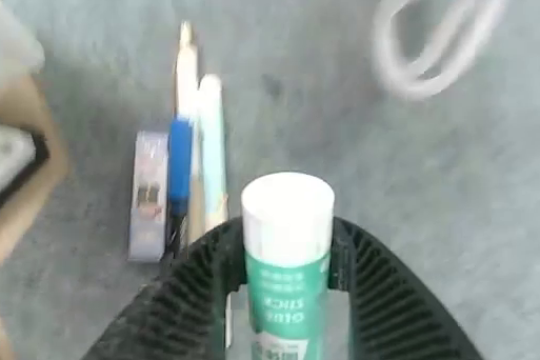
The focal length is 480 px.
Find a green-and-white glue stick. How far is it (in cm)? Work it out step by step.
Location: (286, 291)
Endpoints: (248, 299), (325, 299)
Apparent size = 325 - 248 = 77 px
True size ≈ 2.0 cm
Distance = focal length * true size / apparent size = 480 * 2.0 / 77 = 12.5 cm
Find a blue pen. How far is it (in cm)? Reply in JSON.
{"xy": [181, 170], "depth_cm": 24.8}
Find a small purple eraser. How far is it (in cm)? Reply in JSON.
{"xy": [150, 196], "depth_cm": 24.6}
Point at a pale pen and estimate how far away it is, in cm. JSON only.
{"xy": [210, 147], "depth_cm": 26.0}
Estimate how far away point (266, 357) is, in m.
0.127
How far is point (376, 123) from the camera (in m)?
0.290
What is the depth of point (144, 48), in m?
0.258
